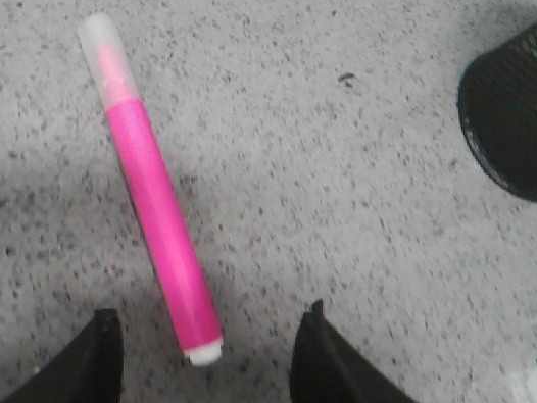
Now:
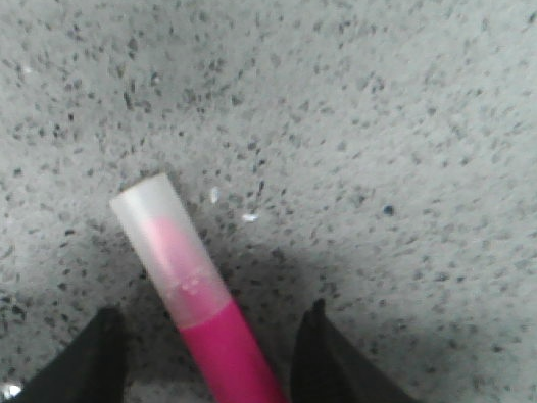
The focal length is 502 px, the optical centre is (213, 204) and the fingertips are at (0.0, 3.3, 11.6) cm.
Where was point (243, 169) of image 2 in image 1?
[161, 43]
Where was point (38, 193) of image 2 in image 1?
[29, 18]
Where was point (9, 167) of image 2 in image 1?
[15, 0]
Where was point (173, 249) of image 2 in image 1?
[110, 58]
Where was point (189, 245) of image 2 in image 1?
[120, 59]
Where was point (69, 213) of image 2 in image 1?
[47, 36]
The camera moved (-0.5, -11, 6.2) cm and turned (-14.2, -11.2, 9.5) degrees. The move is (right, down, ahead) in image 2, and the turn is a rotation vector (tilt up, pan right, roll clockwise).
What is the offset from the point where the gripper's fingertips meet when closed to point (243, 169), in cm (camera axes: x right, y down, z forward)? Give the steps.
Same point in image 1: (161, 43)
Lens distortion: small
With the camera's turn undone = (161, 43) rotated by (14.2, 11.2, -9.5) degrees = (219, -103)
Disparity in y = -103 − 169 = -272 px
Pixels from centre = -103 − 204 = -307 px
Depth = (focal length × move down − pixels from centre × move ahead) ÷ disparity = (502 × (-11) − (-307) × 6.2) ÷ (-272) = (-5522 − (-1903.4)) ÷ (-272) = -3618.6 ÷ (-272) = 13.3 cm
Right of the camera = (x − centre x) × depth ÷ focal length = (243 − 213) × 13.3 ÷ 502 = 0.8 cm
Down from the camera = (y − centre y) × depth ÷ focal length = (169 − 204) × 13.3 ÷ 502 = -0.9 cm
From the fingertips = (right, down, depth) − fingertips = (0.8, -0.9, 13.3) − (0.0, 3.3, 11.6) = (0.8, -4.2, 1.7) cm
If I closed now, would that point be between the fingertips? no
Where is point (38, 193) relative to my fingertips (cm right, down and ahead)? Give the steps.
Same point in image 1: (29, 18)
Lens distortion: small
With the camera's turn undone = (29, 18) rotated by (14.2, 11.2, -9.5) degrees = (79, -95)
Disparity in y = -95 − 193 = -288 px
Pixels from centre = -95 − 204 = -299 px
Depth = (focal length × move down − pixels from centre × move ahead) ÷ disparity = (502 × (-11) − (-299) × 6.2) ÷ (-288) = (-5522 − (-1853.8)) ÷ (-288) = -3668.2 ÷ (-288) = 12.7 cm
Right of the camera = (x − centre x) × depth ÷ focal length = (38 − 213) × 12.7 ÷ 502 = -4.4 cm
Down from the camera = (y − centre y) × depth ÷ focal length = (193 − 204) × 12.7 ÷ 502 = -0.3 cm
From the fingertips = (right, down, depth) − fingertips = (-4.4, -0.3, 12.7) − (0.0, 3.3, 11.6) = (-4.4, -3.6, 1.1) cm
If I closed now, would that point be between the fingertips? no
